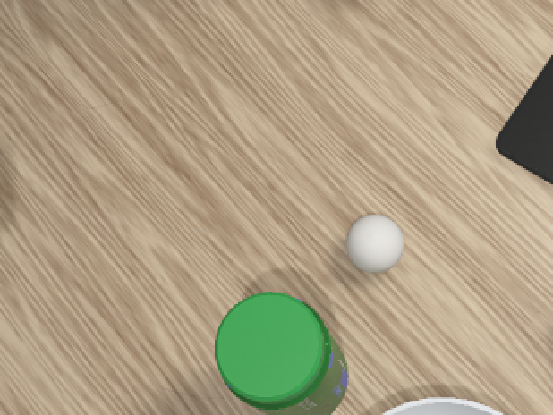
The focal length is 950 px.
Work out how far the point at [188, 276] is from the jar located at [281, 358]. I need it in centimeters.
18.0
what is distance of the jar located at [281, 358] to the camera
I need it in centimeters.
51.5
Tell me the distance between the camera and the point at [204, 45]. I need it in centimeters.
73.3
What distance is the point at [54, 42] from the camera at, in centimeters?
75.6
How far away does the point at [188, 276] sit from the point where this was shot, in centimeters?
67.9
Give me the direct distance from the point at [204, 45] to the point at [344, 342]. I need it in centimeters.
25.4
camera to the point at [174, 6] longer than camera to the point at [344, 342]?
yes
